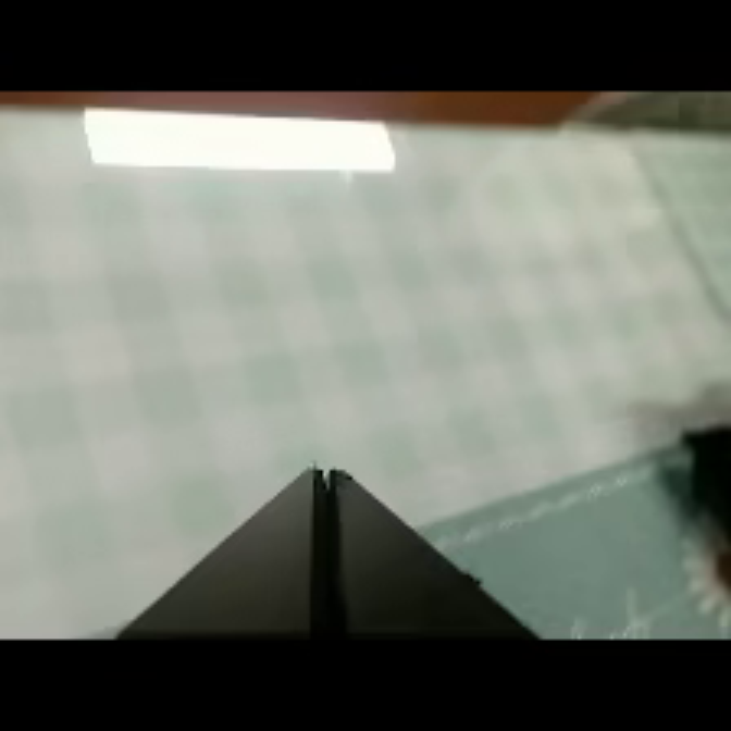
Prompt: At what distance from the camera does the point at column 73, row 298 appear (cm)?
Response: 50.5 cm

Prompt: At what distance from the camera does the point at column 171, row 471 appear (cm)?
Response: 48.7 cm

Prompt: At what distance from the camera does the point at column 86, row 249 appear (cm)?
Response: 52.3 cm

